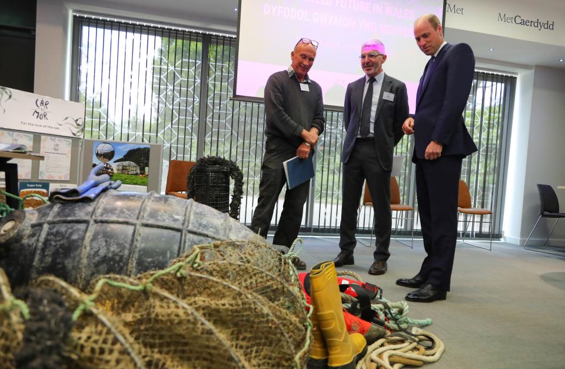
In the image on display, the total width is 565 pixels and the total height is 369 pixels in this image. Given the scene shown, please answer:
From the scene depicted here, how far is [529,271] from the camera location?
356cm

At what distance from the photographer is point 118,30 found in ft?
15.4

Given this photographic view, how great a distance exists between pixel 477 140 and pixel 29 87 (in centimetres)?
618

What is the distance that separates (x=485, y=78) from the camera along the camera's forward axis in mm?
5863

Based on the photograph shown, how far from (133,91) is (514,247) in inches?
216

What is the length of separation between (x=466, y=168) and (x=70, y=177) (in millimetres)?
5287

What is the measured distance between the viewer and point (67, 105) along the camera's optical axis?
2.81m

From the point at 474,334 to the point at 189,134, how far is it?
4000 millimetres

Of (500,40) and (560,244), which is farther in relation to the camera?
(560,244)

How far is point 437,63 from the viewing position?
7.32ft

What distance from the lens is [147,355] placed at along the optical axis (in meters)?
0.57

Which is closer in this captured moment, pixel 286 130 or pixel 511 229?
pixel 286 130

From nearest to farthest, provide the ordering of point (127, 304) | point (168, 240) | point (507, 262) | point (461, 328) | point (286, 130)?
point (127, 304)
point (168, 240)
point (461, 328)
point (286, 130)
point (507, 262)

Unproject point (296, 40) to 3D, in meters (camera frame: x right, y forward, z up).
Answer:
(0.15, 3.88, 1.45)

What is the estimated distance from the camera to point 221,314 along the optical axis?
690 mm

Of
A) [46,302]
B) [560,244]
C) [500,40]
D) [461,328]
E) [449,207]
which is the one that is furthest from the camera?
[560,244]

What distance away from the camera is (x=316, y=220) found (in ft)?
17.5

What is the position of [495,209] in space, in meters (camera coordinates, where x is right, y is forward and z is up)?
(3.32, 6.00, -0.39)

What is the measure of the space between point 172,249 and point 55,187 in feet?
7.91

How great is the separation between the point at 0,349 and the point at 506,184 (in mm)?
6756

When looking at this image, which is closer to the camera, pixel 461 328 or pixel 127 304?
pixel 127 304

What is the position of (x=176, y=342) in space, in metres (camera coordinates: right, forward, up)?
(-0.17, 0.61, -0.25)

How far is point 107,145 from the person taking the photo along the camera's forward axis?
10.4 ft
